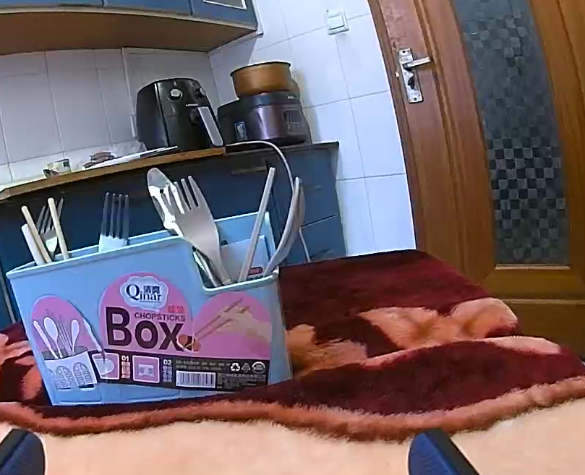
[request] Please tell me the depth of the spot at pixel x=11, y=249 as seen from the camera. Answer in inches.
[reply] approx. 28.2 inches
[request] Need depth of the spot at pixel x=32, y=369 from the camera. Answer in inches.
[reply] approx. 13.7 inches
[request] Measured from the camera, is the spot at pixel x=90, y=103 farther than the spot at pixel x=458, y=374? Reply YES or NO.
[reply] YES
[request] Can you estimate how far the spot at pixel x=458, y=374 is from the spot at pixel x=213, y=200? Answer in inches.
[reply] approx. 38.7 inches
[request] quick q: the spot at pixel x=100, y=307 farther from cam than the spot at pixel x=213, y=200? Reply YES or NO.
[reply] NO
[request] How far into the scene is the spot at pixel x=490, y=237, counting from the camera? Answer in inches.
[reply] approx. 52.4 inches
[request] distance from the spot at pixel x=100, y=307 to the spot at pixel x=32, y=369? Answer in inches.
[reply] approx. 6.3 inches
